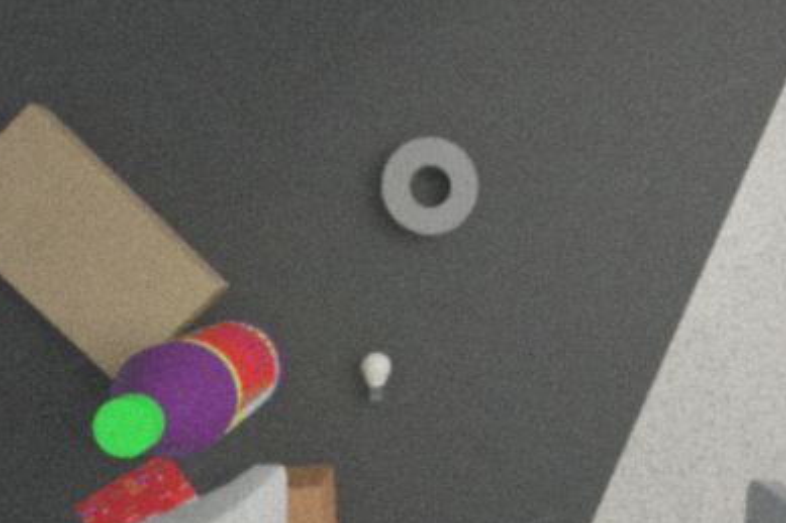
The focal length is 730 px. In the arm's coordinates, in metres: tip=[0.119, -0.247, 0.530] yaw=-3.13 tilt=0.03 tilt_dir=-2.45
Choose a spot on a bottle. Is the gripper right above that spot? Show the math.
Bottle: pixel (188, 390)
Where the gripper would land: (473, 307)
Gap right in the image ~ -0.162 m
Gap up in the image ~ -0.038 m
Image right, in the arm's axes = (cos(yaw), sin(yaw)) = (cos(-3.13), sin(-3.13)) = (-1.000, -0.012)
Image up, in the arm's axes = (-sin(yaw), cos(yaw)) = (0.012, -1.000)
Move = gap right * image right + gap up * image up = -0.162 * (-1.000, -0.012) + (-0.038) * (0.012, -1.000) = (0.162, 0.040) m
New position = tip + move = (0.119, -0.247) + (0.162, 0.040) = (0.281, -0.207) m
Length of the move = sqrt(0.162**2 + 0.040**2) = 0.167 m
Lined up (within 0.02 m)? 0.167 >= 0.02, so no
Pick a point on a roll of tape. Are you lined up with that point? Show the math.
Roll of tape: pixel (429, 158)
Where the gripper would land: (473, 307)
Gap right in the image ~ -0.037 m
Gap up in the image ~ 0.110 m
Image right, in the arm's axes = (cos(yaw), sin(yaw)) = (cos(-3.13), sin(-3.13)) = (-1.000, -0.012)
Image up, in the arm's axes = (-sin(yaw), cos(yaw)) = (0.012, -1.000)
Move = gap right * image right + gap up * image up = -0.037 * (-1.000, -0.012) + 0.110 * (0.012, -1.000) = (0.038, -0.110) m
New position = tip + move = (0.119, -0.247) + (0.038, -0.110) = (0.157, -0.357) m
Length of the move = sqrt(0.038**2 + (-0.110)**2) = 0.116 m
Lined up (within 0.02 m)? 0.116 >= 0.02, so no
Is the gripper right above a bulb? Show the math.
Bulb: pixel (376, 374)
Where the gripper would land: (473, 307)
Gap right in the image ~ -0.072 m
Gap up in the image ~ -0.051 m
Image right, in the arm's axes = (cos(yaw), sin(yaw)) = (cos(-3.13), sin(-3.13)) = (-1.000, -0.012)
Image up, in the arm's axes = (-sin(yaw), cos(yaw)) = (0.012, -1.000)
Move = gap right * image right + gap up * image up = -0.072 * (-1.000, -0.012) + (-0.051) * (0.012, -1.000) = (0.071, 0.052) m
New position = tip + move = (0.119, -0.247) + (0.071, 0.052) = (0.190, -0.195) m
Length of the move = sqrt(0.071**2 + 0.052**2) = 0.088 m
Lined up (within 0.02 m)? 0.088 >= 0.02, so no
